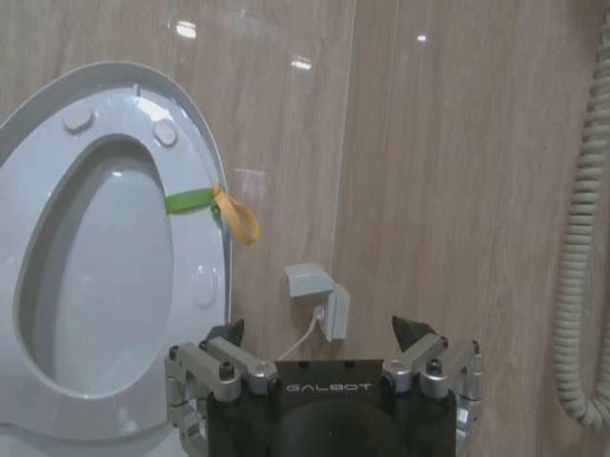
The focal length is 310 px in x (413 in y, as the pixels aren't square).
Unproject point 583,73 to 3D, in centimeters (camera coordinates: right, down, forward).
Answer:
(26.5, -11.7, 29.7)

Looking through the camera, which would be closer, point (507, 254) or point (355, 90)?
point (507, 254)

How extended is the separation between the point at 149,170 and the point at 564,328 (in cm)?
58.6

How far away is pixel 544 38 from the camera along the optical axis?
13.24 inches

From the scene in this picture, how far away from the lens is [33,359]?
44.2cm

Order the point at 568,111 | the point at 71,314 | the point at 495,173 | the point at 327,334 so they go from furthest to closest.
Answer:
the point at 327,334
the point at 71,314
the point at 495,173
the point at 568,111

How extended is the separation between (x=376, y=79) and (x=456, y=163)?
1.098ft

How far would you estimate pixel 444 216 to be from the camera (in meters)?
0.466

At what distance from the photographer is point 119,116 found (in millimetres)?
509

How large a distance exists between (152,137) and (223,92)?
33.7cm

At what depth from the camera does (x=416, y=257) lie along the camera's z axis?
0.526m

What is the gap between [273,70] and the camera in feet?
2.743

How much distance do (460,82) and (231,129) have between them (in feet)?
1.857

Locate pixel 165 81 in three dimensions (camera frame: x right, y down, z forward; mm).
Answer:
(-260, -207, 553)

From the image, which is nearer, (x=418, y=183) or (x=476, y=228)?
(x=476, y=228)

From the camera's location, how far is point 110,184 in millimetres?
517

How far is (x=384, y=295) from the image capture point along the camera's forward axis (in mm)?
615

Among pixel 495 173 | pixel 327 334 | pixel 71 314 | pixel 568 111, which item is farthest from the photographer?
pixel 327 334

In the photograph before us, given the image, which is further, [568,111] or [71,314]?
[71,314]

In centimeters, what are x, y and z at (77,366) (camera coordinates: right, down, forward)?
(-36.1, 15.4, 47.4)

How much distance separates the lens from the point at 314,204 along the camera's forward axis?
2.891ft

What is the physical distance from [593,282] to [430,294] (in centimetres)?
24.8

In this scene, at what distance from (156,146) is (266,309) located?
0.464 metres
